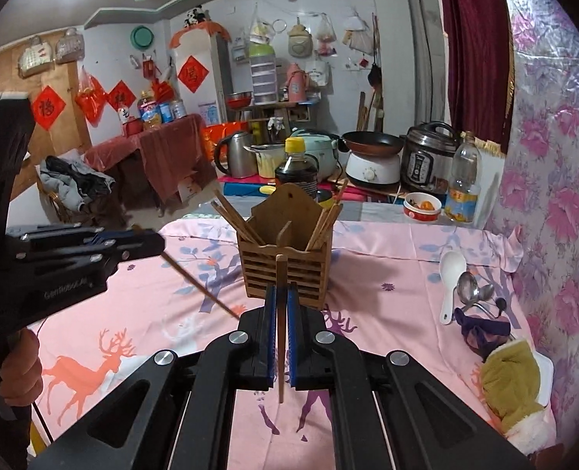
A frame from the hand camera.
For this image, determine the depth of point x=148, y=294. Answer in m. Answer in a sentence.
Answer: Point x=148, y=294 has a depth from the camera of 0.423 m.
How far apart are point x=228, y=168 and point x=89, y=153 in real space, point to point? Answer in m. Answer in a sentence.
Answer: The straight-line distance between point x=228, y=168 and point x=89, y=153 is 1.623 m.
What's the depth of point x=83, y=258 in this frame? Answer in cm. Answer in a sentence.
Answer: In this image, the depth of point x=83, y=258 is roughly 9.0 cm.
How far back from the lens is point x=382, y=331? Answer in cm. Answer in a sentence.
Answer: The distance from the camera to point x=382, y=331 is 33.4 cm.
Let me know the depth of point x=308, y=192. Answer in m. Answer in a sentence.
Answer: Point x=308, y=192 appears at a camera distance of 0.395 m.
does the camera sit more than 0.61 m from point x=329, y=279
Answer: no
